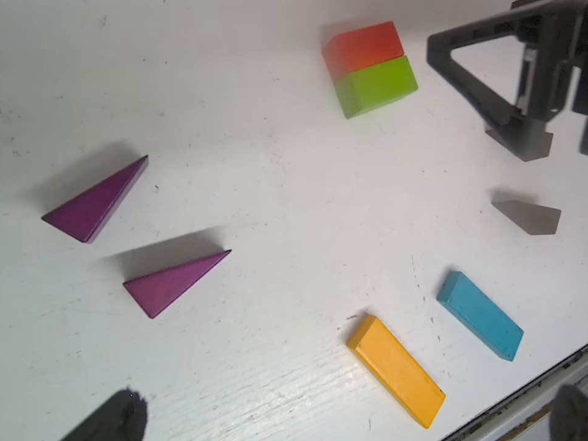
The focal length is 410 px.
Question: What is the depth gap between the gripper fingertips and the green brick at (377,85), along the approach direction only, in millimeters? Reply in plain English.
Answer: The gripper's remaining advance to be level with the green brick at (377,85) is 265 millimeters.

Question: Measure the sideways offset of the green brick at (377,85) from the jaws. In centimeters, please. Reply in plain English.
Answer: Lining my fingers up with the green brick at (377,85) takes a sideways move of 2.4 centimeters right.

